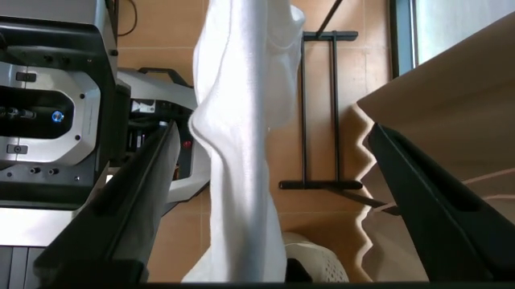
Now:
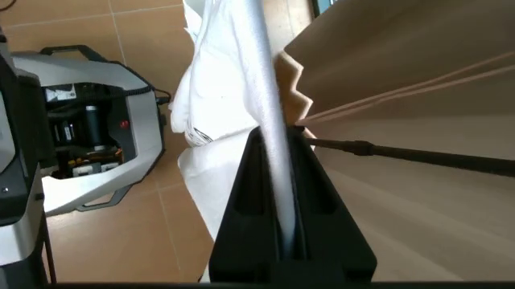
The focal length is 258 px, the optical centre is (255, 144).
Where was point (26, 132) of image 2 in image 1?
[107, 132]
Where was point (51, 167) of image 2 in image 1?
[117, 167]
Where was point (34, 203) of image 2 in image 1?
[93, 197]
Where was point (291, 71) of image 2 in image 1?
[360, 125]
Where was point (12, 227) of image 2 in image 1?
[71, 213]
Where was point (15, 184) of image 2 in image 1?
[86, 175]
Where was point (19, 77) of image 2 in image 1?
[117, 85]
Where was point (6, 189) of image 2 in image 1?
[78, 177]
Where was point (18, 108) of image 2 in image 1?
[107, 111]
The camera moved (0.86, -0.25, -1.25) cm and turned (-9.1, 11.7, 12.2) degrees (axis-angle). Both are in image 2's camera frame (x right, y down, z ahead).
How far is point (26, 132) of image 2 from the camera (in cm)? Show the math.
In image 1: (107, 132)
Lens distortion: too large to triangulate
Estimated depth ≈ 36.8 cm
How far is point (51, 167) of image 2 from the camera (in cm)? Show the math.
In image 1: (117, 167)
Lens distortion: small
With the camera's turn undone = (117, 167) rotated by (9.1, -11.7, -12.2) degrees = (47, 165)
Parallax in x = 47 - 51 = -4 px, too small to triangulate
Estimated depth ≈ 43.5 cm
